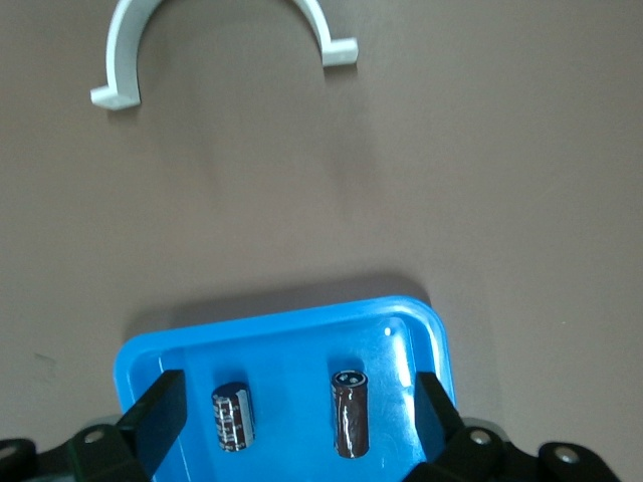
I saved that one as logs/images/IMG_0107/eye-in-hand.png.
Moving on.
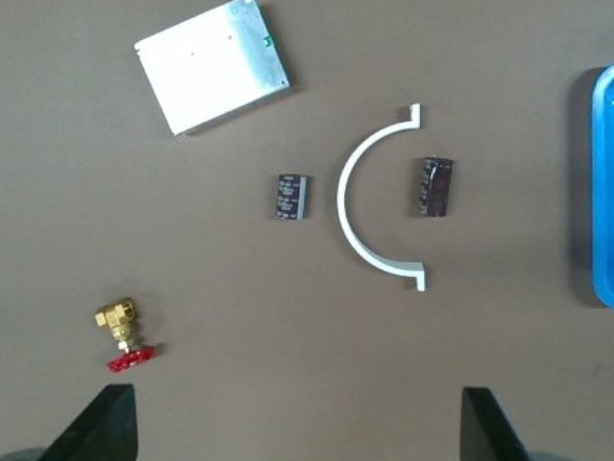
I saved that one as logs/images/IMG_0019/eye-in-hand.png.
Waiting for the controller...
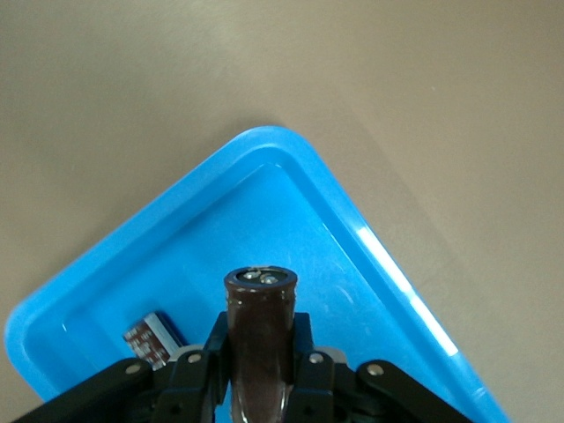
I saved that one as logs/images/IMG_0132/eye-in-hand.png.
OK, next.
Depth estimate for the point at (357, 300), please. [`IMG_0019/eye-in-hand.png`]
About 63.0 cm from the camera.
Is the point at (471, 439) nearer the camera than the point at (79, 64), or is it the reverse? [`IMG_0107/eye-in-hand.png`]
Going with the point at (471, 439).
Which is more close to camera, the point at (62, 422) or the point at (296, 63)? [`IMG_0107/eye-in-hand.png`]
the point at (296, 63)
